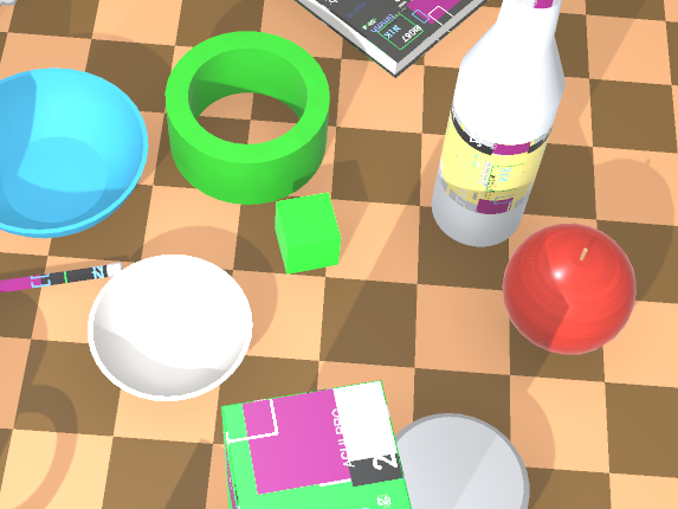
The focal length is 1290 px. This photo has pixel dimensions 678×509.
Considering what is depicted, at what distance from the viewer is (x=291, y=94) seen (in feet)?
2.823

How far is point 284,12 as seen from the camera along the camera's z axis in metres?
0.917

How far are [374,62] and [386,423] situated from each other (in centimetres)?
39.8

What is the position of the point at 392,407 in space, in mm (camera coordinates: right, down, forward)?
(32, 91, 769)

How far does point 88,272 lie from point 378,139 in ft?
0.701

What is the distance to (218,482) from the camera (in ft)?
2.431

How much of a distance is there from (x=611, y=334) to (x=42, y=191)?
368mm

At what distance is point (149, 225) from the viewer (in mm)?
824

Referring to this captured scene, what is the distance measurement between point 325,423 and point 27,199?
0.346 meters

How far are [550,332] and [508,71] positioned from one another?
158 mm

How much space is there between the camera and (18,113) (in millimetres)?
840

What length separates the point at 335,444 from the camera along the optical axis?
21.76 inches

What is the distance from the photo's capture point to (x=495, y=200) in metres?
0.780

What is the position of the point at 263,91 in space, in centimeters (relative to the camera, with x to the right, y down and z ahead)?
(-5.2, -11.1, 87.7)

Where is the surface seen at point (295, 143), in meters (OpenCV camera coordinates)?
(-0.027, -0.069, 0.803)

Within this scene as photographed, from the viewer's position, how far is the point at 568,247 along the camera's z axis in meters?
0.747

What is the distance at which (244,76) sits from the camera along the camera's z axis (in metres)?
0.864
